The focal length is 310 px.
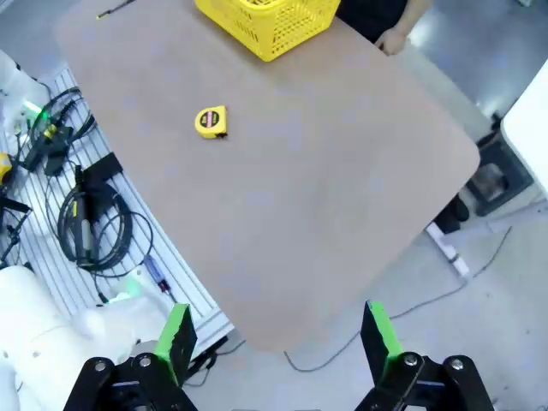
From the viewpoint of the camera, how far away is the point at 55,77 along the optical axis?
81.6 centimetres

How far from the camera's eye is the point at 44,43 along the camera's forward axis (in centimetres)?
150.5

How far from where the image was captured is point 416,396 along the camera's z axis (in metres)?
0.089

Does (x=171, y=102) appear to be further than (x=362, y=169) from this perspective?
Yes

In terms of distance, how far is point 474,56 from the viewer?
1.718 m

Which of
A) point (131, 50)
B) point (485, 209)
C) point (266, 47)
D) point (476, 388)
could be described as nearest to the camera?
point (476, 388)

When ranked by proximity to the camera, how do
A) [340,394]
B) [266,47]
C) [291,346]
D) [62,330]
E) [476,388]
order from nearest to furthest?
[476,388] → [62,330] → [291,346] → [266,47] → [340,394]

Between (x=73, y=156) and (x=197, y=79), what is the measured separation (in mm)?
442

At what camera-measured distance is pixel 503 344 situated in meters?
1.271

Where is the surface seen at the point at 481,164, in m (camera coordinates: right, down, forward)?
(0.996, -0.233, 1.253)

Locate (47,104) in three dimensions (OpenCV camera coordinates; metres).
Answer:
(-0.716, -0.342, 0.752)

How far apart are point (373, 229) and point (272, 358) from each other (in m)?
1.036

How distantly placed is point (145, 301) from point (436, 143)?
0.680m

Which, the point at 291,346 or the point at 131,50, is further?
the point at 131,50

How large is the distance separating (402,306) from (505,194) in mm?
755

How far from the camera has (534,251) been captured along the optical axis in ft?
4.499

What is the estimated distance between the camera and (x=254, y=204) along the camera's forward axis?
0.539 meters

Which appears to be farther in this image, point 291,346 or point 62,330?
point 291,346

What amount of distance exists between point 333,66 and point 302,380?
128.7cm

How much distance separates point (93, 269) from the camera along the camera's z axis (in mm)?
649

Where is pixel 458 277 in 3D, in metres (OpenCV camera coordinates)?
(0.932, 0.327, 1.364)

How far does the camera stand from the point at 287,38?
0.549 m

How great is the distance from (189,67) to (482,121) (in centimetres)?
183.1
